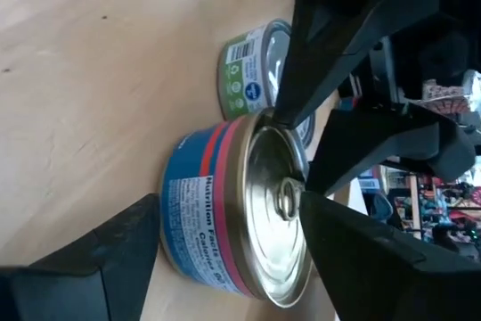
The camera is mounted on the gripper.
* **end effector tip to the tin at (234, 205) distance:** 0.5cm
